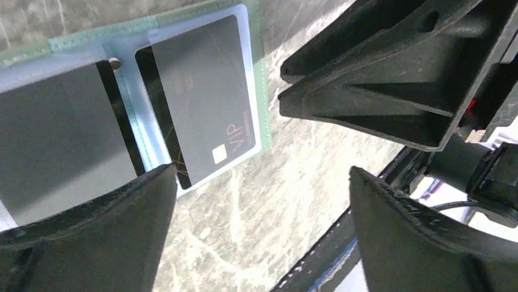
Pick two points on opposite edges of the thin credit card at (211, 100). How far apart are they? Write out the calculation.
Actual size ≈ 5.7 cm
Edge pixels: (157, 119), (248, 88)
Apparent size = sqrt((248 - 157)^2 + (119 - 88)^2) = 96 px
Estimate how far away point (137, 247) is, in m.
0.107
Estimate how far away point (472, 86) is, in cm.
13.9
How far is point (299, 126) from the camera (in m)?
0.259
